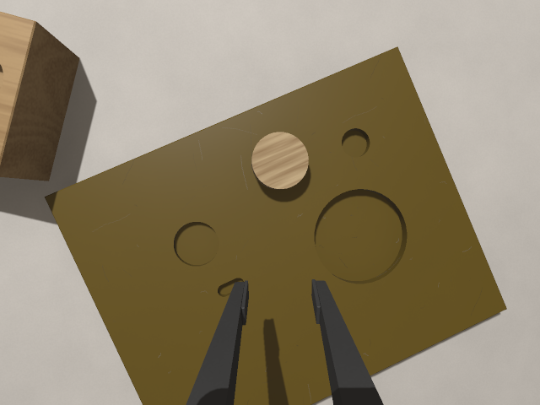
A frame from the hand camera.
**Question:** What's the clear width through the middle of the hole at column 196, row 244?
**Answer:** 2 cm

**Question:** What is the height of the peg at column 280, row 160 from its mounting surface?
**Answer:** 1 cm

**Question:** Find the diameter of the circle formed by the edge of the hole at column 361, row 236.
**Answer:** 5 cm

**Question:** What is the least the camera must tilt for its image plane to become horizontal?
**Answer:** 4 deg

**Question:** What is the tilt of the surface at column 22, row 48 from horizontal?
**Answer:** 1 deg

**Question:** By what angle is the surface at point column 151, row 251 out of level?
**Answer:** 0 deg

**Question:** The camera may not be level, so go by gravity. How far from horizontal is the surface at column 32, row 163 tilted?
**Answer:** 90 deg

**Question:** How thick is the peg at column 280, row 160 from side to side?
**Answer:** 3 cm

